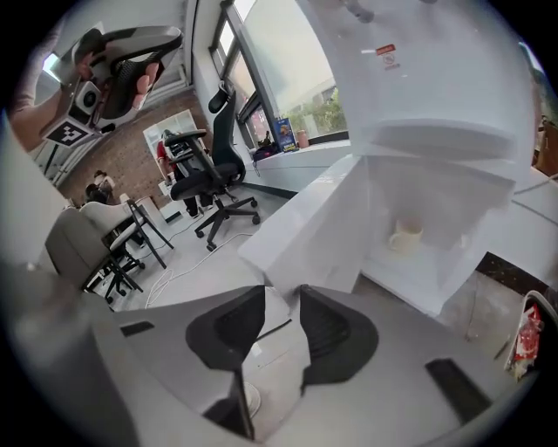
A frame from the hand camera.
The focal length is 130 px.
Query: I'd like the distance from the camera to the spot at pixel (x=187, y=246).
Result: 1.070 m
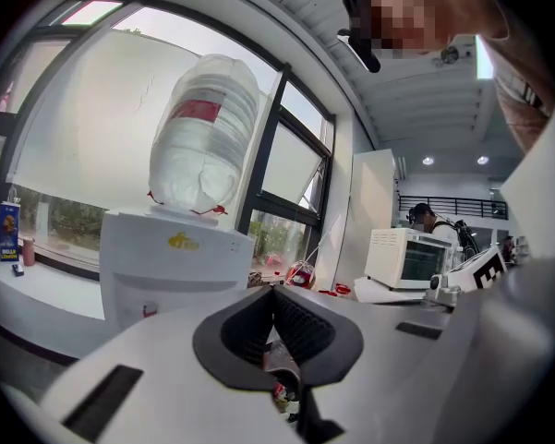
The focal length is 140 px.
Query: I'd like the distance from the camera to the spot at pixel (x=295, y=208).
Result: 1.224 m
